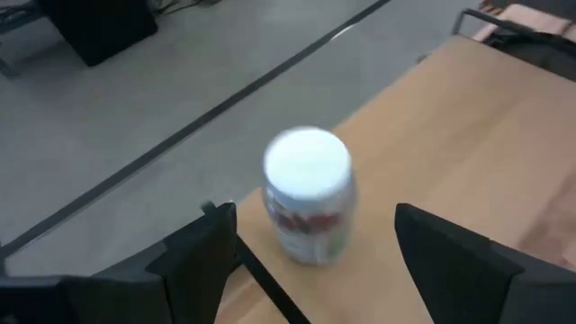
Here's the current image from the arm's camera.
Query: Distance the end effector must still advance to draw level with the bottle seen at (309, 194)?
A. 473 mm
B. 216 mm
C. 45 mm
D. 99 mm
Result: C.
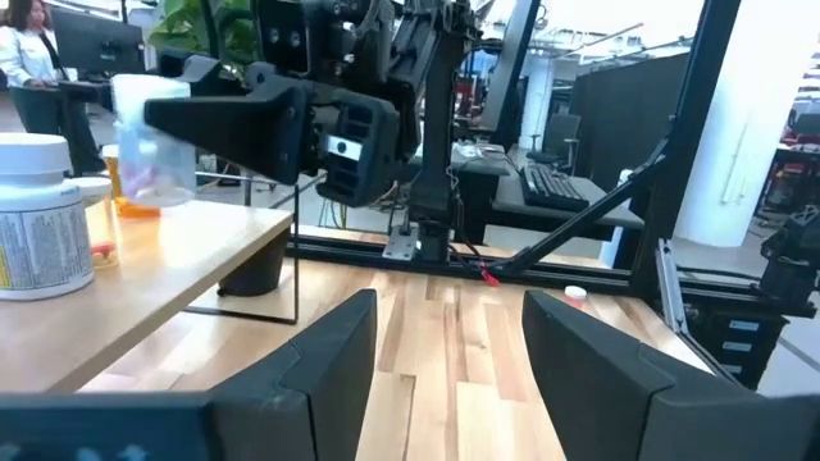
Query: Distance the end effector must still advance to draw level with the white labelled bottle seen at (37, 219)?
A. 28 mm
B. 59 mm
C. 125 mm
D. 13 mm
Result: C.
